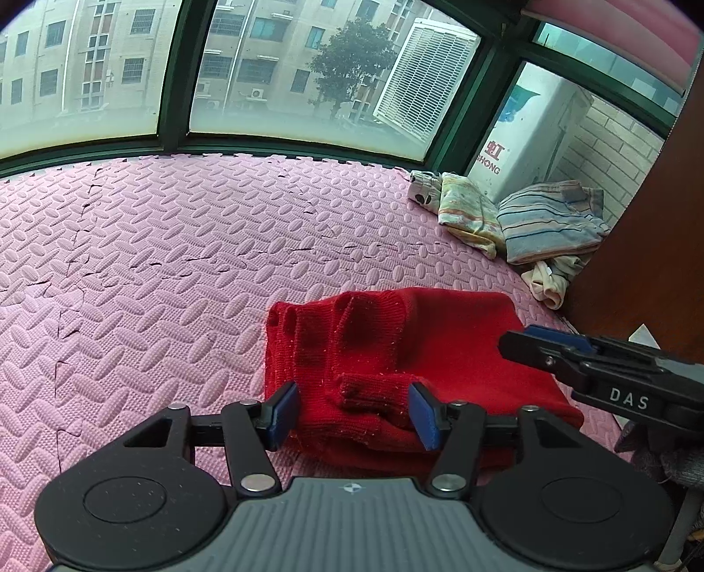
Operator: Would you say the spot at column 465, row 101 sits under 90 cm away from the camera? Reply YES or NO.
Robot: YES
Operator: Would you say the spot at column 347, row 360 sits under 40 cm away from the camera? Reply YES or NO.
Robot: YES
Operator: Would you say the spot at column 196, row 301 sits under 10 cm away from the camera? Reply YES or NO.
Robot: NO
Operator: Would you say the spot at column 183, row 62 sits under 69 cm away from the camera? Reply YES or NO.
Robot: YES
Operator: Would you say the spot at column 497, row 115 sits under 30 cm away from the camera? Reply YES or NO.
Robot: NO
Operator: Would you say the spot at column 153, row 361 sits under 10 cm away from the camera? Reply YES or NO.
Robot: NO
